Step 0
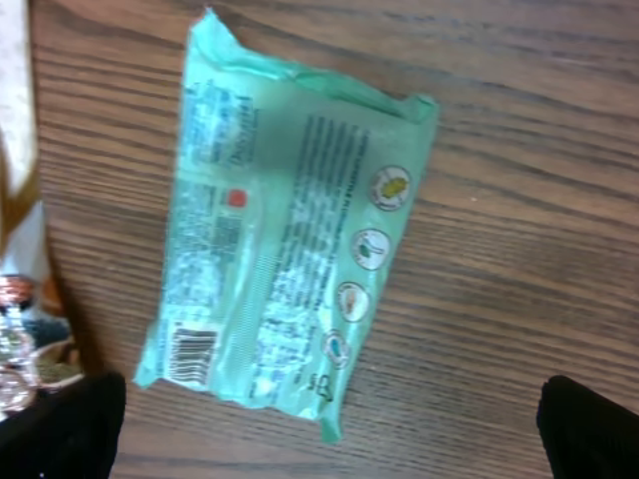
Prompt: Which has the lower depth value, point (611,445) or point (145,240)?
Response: Closer: point (611,445)

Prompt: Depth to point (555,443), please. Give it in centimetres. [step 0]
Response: It's 8.6 cm away.

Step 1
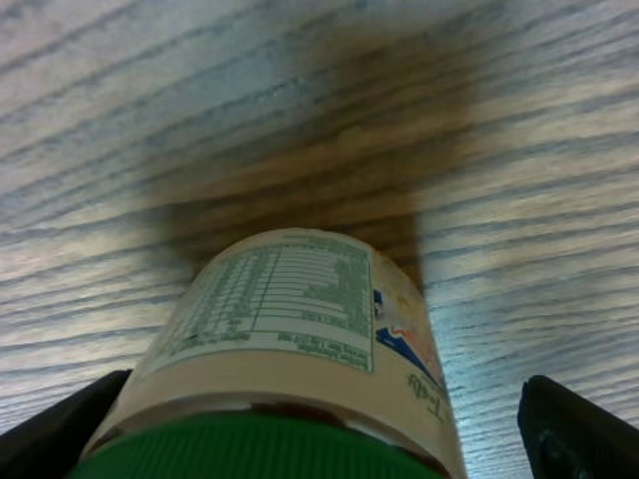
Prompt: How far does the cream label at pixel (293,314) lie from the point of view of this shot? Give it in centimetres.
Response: 7.7 cm, roughly.

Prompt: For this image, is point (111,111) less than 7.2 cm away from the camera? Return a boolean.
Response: false

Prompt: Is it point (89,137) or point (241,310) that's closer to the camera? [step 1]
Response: The nearer one is point (241,310).

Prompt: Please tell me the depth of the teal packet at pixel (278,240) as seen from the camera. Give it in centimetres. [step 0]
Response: About 14.3 cm.

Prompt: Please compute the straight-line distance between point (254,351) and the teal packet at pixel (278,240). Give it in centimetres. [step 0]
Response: roughly 4.0 cm

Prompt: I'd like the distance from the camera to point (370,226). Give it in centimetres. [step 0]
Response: The depth is 14.3 cm.

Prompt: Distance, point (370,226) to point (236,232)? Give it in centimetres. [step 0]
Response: Straight line: 4.4 cm.

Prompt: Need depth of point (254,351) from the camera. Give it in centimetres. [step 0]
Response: It's roughly 15.0 cm from the lens.

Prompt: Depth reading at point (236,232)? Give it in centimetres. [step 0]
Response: The camera is 14.4 cm from point (236,232).

